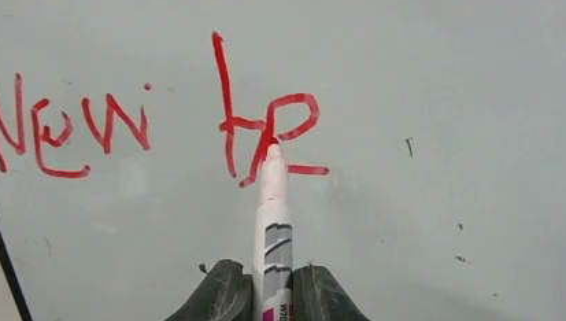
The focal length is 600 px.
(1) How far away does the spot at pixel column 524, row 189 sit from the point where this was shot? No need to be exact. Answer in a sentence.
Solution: From where the picture was taken, the spot at pixel column 524, row 189 is about 21 centimeters away.
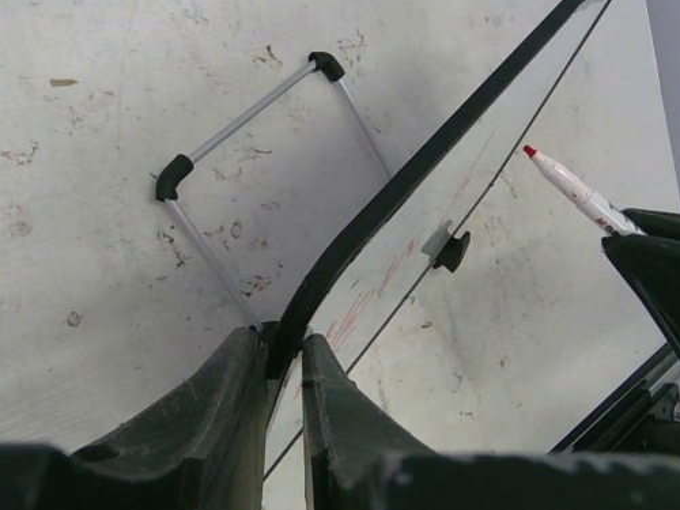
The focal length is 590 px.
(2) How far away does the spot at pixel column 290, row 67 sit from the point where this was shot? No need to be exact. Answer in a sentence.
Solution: From where the picture was taken, the spot at pixel column 290, row 67 is about 36 centimeters away.
